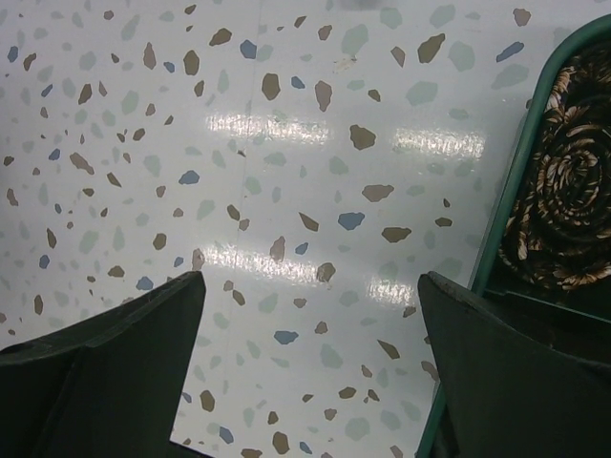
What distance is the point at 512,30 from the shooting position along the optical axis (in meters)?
0.22

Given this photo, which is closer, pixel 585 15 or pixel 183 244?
pixel 585 15

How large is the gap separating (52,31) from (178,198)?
195 millimetres

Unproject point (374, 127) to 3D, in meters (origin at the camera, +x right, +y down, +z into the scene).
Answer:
(0.041, -0.071, 0.249)

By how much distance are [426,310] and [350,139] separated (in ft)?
0.49

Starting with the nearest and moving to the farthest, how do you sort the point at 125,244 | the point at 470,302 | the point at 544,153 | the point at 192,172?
the point at 470,302 < the point at 544,153 < the point at 192,172 < the point at 125,244

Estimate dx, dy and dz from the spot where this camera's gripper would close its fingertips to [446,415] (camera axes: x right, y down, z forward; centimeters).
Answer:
(6.4, 6.7, 2.5)

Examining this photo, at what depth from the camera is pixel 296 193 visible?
271 mm

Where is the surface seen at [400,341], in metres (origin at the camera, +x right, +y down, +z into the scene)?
(0.060, 0.073, 0.258)

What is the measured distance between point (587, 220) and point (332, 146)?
0.503ft

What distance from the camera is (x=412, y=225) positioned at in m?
0.25

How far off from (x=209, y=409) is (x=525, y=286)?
0.26 meters

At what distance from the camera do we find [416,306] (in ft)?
0.83

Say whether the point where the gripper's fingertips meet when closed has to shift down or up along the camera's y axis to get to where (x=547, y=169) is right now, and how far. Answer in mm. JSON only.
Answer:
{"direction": "up", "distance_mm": 49}

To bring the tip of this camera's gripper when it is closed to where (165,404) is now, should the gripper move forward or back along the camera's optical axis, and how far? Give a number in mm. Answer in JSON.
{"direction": "back", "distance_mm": 38}

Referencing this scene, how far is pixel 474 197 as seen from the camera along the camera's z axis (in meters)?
0.23

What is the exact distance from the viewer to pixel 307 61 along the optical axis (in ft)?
0.85

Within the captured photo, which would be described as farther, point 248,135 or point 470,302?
point 248,135

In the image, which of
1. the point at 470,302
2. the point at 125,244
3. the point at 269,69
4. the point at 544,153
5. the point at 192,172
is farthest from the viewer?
the point at 125,244

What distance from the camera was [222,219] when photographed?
0.29 meters

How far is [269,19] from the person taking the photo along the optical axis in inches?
10.40

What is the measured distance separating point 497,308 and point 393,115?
0.17 meters

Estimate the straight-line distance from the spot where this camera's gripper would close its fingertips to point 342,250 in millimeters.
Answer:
117

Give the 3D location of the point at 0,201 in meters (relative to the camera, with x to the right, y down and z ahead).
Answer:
(-0.310, -0.033, 0.368)

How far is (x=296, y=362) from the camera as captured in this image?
0.931ft

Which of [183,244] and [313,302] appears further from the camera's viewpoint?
[183,244]
